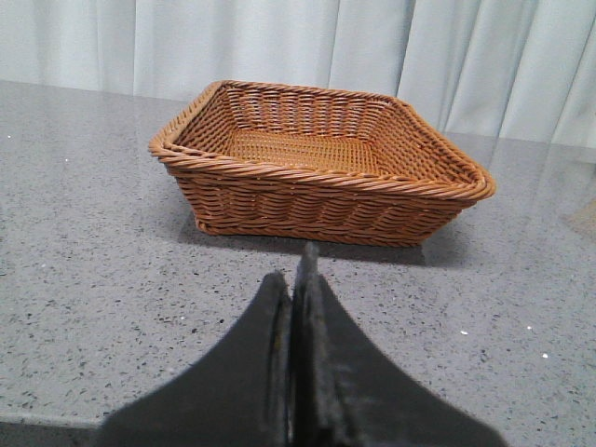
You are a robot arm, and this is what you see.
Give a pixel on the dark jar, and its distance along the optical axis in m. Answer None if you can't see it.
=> None
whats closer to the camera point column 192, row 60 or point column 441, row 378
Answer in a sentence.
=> That's point column 441, row 378.
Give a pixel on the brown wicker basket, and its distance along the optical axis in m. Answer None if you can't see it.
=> column 317, row 190, 0.30 m
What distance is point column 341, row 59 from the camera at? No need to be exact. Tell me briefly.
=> Approximately 0.74 m.
